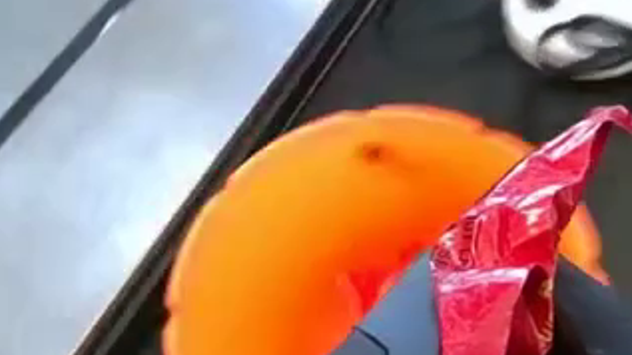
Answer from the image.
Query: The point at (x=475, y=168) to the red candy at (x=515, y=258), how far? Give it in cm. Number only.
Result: 23.0
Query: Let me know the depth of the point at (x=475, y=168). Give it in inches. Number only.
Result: 11.9
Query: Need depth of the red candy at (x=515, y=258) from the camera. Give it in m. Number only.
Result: 0.079
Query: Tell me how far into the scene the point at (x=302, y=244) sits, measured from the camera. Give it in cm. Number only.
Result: 33.6
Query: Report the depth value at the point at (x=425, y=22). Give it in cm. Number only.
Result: 50.7
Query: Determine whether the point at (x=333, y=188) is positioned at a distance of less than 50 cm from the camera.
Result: Yes
